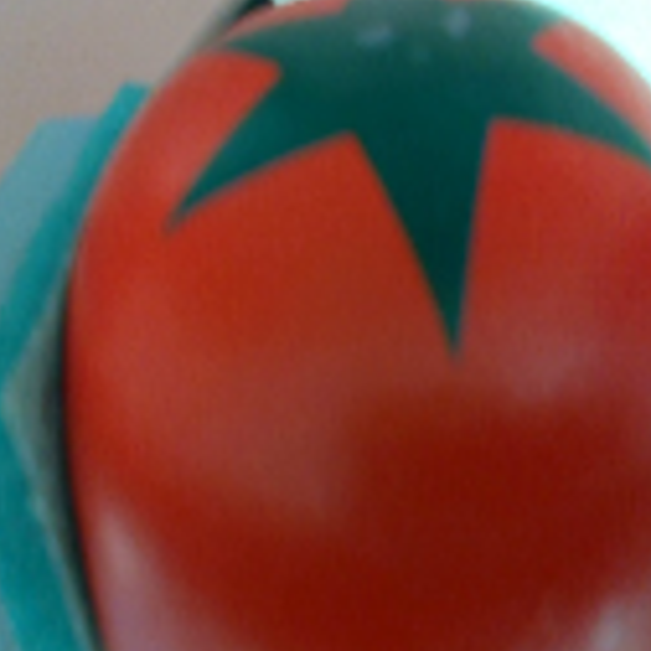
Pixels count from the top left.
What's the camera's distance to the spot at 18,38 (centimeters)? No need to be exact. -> 16 cm
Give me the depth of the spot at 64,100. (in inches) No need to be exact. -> 7 in
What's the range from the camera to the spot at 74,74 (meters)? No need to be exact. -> 0.17 m
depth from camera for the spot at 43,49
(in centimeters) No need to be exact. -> 16 cm
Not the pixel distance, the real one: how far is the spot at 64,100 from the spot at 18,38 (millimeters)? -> 15 mm
